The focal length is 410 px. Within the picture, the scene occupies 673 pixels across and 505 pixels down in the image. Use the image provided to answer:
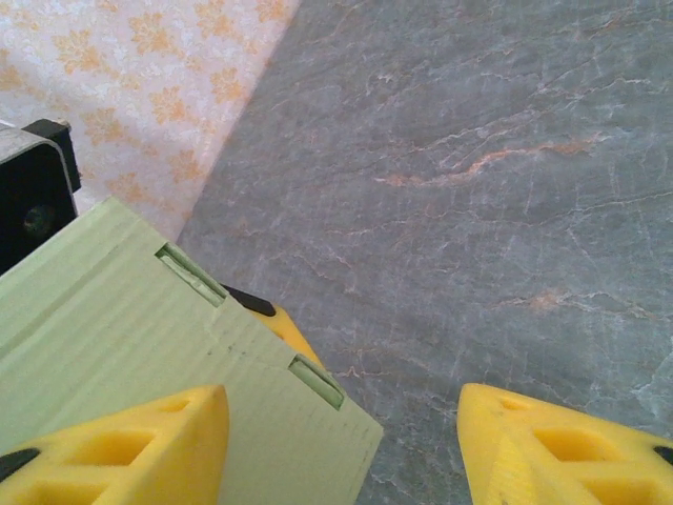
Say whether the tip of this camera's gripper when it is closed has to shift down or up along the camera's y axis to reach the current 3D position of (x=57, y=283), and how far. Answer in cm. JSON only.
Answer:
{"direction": "up", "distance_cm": 2.8}

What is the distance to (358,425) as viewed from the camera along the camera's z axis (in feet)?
0.378

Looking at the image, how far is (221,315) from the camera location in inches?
4.04

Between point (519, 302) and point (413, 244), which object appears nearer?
point (519, 302)

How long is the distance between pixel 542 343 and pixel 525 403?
0.561 feet

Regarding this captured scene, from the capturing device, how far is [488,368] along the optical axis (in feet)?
0.812

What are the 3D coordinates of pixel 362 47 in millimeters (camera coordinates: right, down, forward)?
(24, -227, 463)

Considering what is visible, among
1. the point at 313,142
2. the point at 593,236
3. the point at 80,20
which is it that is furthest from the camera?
the point at 80,20

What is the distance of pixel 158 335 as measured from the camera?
0.093 metres

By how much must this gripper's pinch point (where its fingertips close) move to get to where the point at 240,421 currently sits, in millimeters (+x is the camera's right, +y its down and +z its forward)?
(-24, 6, 4)

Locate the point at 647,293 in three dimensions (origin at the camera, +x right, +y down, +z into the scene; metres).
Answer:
(0.154, 0.022, 0.204)

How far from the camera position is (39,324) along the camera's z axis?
0.267ft

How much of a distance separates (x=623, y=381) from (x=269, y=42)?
0.651 metres

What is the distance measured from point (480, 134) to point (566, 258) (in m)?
0.120

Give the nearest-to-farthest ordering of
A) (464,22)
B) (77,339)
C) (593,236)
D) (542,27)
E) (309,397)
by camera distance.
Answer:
(77,339)
(309,397)
(593,236)
(542,27)
(464,22)

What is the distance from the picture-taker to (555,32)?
0.958ft

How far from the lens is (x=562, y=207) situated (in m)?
0.248

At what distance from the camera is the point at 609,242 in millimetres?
224

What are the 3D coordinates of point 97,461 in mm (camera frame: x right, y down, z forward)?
(-42, 37, 70)

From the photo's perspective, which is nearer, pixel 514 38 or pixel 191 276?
pixel 191 276

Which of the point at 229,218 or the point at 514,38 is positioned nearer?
the point at 514,38

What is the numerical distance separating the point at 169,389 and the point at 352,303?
0.846 feet

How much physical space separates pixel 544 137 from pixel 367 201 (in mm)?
153

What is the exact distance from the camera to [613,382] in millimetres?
202

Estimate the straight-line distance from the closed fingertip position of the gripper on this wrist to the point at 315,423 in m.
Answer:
0.019

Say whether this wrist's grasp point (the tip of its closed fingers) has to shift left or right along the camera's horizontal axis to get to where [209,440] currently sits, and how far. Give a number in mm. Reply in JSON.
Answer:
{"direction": "left", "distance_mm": 27}

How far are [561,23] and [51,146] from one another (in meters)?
0.326
